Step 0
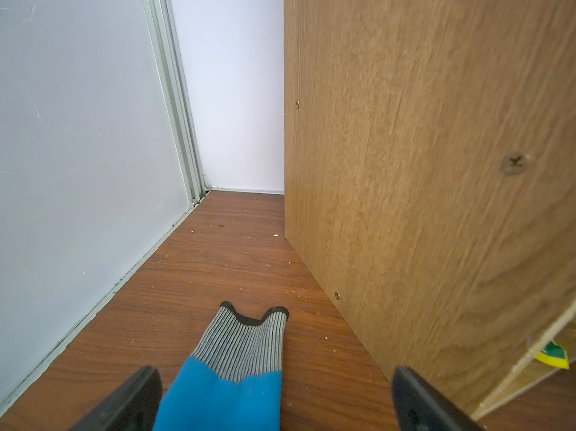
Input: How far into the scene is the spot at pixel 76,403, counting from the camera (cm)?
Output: 17.4 cm
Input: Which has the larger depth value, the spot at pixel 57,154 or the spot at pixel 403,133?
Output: the spot at pixel 57,154
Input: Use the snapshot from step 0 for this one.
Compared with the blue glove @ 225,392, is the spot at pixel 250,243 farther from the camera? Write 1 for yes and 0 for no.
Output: 1
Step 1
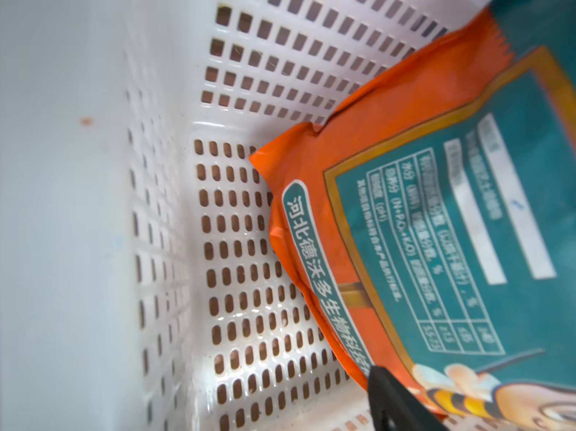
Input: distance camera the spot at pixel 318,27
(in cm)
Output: 13.5 cm
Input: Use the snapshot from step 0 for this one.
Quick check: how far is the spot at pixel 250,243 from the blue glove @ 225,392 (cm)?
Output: 19.5 cm
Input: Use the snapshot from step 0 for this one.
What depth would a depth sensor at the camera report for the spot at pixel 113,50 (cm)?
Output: 31.8 cm
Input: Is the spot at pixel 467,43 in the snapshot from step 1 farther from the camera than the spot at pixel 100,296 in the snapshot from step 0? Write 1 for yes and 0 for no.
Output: 0
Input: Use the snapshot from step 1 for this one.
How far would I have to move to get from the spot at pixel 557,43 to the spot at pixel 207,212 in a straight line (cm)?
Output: 16.8 cm
